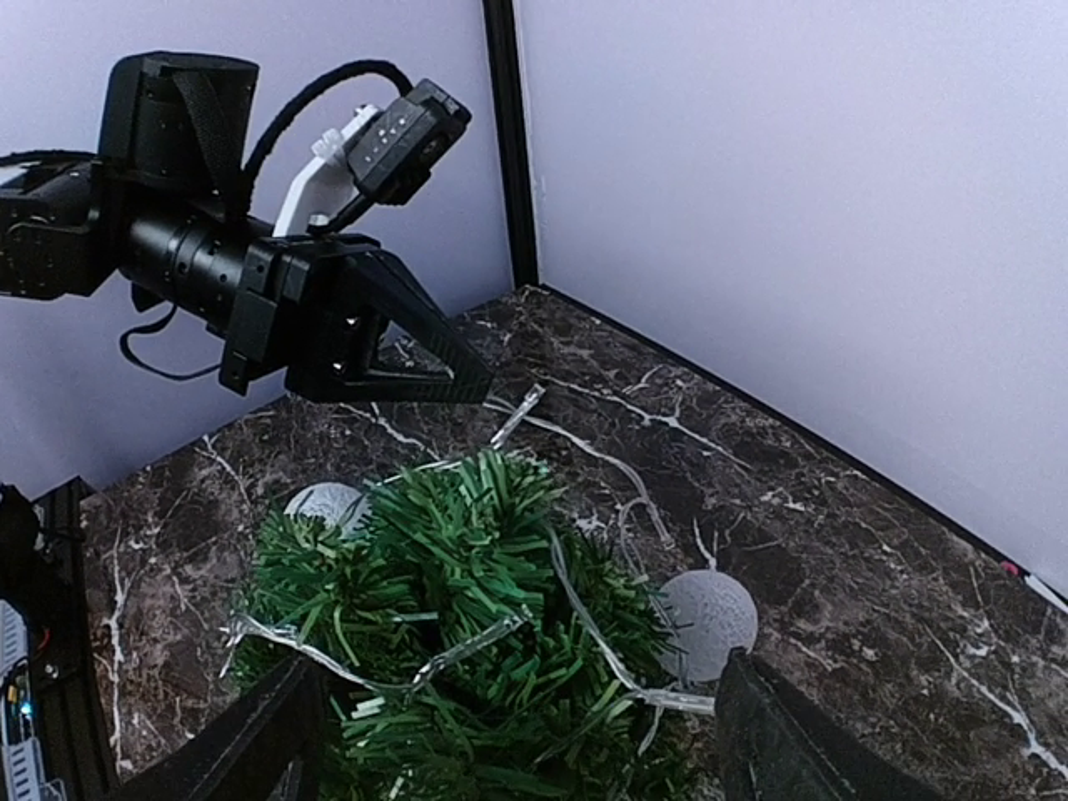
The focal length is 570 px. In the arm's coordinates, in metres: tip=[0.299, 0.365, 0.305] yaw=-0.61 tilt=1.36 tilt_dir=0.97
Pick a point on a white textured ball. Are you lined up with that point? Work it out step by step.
White textured ball: pixel (710, 608)
Where the gripper would land if it went straight down: (530, 752)
Error right in the picture ≈ 0.071 m
Error up in the picture ≈ 0.075 m
Picture right, in the arm's axes = (cos(yaw), sin(yaw)) = (cos(-0.61), sin(-0.61)) = (0.820, -0.573)
Picture up, in the arm's axes = (-sin(yaw), cos(yaw)) = (0.573, 0.820)
Move = error right * picture right + error up * picture up = 0.071 * (0.820, -0.573) + 0.075 * (0.573, 0.820) = (0.101, 0.021) m
Target = tip + move = (0.299, 0.365) + (0.101, 0.021) = (0.400, 0.386) m
Distance to move = sqrt(0.101^2 + 0.021^2) = 0.103 m
Lined up (within 0.02 m)? 0.103 >= 0.02, so no
